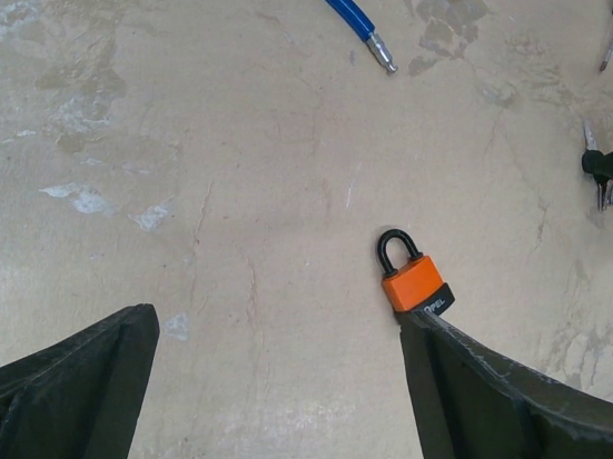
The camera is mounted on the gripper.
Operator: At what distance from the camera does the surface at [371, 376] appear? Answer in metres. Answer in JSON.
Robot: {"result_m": 0.353}
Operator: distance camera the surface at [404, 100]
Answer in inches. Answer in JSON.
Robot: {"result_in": 15.1}
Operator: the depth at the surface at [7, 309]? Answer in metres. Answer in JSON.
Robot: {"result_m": 0.258}
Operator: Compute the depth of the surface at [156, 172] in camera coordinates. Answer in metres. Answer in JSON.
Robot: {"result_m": 0.298}
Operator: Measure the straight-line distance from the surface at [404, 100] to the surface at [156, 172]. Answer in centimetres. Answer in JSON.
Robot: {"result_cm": 20.4}
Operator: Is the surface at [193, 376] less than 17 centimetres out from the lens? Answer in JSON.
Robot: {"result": false}
